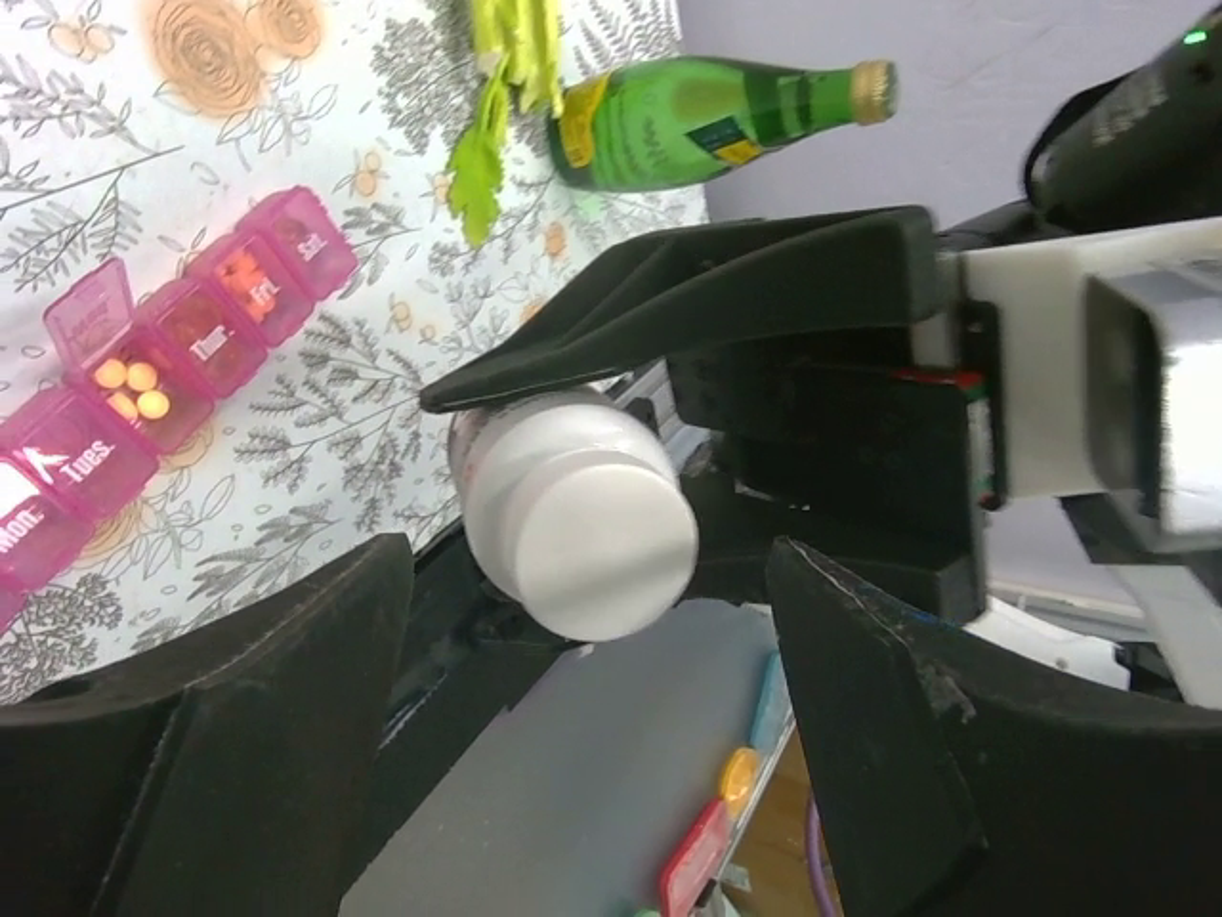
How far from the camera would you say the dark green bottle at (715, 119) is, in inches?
15.0 inches.
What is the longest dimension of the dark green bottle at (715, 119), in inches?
7.5 inches.
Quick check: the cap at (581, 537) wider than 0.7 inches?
Yep.
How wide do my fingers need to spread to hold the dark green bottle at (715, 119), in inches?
2.2 inches.
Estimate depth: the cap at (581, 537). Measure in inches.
5.8 inches.
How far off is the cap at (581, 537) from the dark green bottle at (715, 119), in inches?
12.1 inches.
